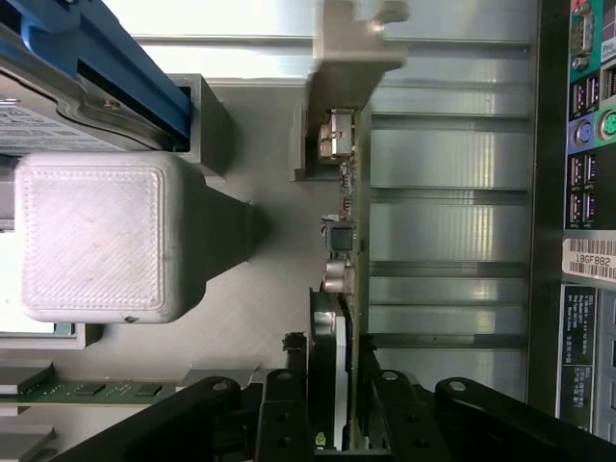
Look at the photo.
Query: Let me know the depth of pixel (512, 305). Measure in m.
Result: Close to 0.206 meters.
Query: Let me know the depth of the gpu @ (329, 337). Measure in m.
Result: Close to 0.125 meters.
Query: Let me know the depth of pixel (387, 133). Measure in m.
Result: Close to 0.205 meters.
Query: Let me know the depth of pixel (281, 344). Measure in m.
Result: Close to 0.203 meters.
